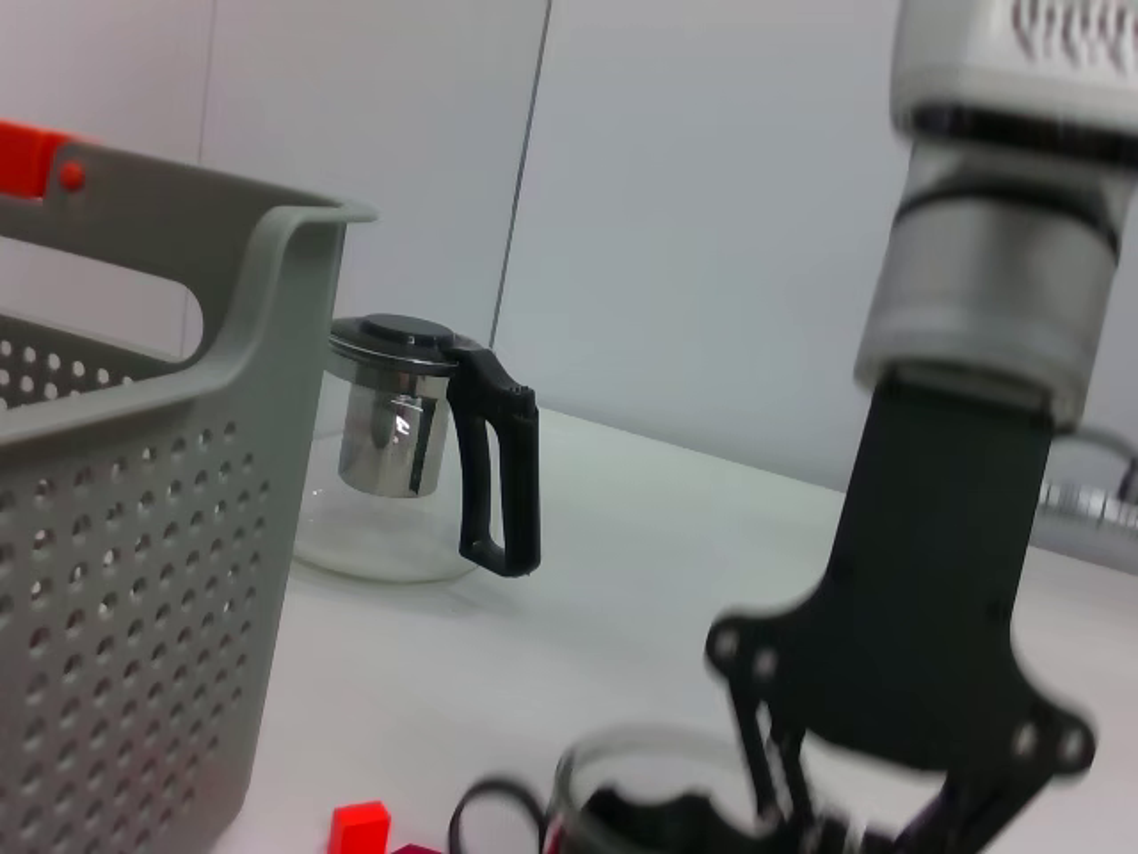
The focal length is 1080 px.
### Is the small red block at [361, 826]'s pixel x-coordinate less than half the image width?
yes

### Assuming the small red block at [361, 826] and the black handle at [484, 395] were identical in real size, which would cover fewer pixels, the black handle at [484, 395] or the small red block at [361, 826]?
the black handle

